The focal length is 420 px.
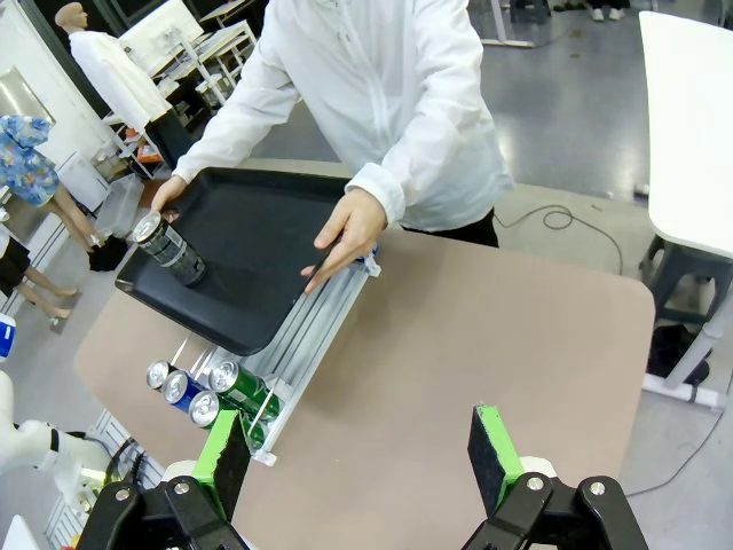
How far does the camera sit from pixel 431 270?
713mm

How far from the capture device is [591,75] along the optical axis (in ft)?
6.90

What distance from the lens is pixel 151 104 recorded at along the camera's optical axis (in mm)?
1771

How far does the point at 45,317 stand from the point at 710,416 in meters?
4.16

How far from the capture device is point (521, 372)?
542 millimetres

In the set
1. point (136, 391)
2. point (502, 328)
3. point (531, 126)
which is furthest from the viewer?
point (531, 126)

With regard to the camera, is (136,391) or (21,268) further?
(21,268)

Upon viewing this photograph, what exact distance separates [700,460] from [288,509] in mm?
1203

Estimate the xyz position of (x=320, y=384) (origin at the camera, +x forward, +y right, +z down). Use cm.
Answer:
(69.9, -6.9, 16.5)

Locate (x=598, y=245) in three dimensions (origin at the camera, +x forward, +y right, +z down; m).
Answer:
(1.486, 0.954, -0.169)

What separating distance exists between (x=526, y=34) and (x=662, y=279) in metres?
2.77

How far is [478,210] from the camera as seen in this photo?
2.753 feet

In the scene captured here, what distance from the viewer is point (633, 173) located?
159.1cm

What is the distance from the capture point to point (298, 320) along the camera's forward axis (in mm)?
794

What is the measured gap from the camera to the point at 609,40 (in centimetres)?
227.7

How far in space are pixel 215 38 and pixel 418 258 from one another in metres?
2.97

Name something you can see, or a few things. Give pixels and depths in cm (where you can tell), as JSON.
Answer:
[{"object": "tray", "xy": [246, 253]}, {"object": "rack", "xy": [288, 345], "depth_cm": 77.0}]

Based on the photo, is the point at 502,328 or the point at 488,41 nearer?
the point at 502,328
